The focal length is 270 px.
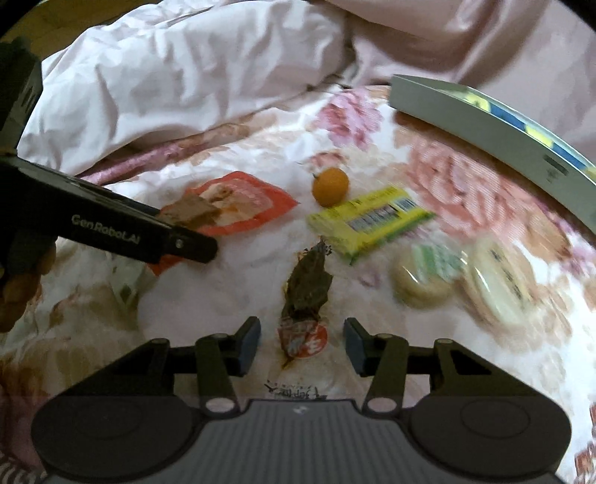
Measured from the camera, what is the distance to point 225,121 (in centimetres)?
30.1

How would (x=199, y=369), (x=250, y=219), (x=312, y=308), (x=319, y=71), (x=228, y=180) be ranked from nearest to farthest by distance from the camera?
1. (x=199, y=369)
2. (x=312, y=308)
3. (x=250, y=219)
4. (x=228, y=180)
5. (x=319, y=71)

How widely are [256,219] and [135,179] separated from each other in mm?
183

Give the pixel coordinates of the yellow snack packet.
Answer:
(369,220)

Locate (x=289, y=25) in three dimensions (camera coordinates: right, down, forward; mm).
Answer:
(-16, -319, 279)

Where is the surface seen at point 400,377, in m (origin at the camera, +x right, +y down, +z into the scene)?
(0.027, 0.033, 0.067)

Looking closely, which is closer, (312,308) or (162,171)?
(312,308)

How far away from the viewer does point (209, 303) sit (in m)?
0.175

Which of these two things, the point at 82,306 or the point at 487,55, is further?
the point at 487,55

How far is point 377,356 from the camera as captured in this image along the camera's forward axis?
0.092 meters

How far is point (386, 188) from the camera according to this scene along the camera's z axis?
0.818 feet

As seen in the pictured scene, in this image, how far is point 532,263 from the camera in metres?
0.190

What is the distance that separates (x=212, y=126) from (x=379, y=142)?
0.200 meters

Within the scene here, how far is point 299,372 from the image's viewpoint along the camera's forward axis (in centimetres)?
15.0

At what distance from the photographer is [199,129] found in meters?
0.285

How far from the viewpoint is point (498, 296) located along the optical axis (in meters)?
0.144

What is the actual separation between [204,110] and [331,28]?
0.776ft

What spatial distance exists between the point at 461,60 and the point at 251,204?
44.5 cm
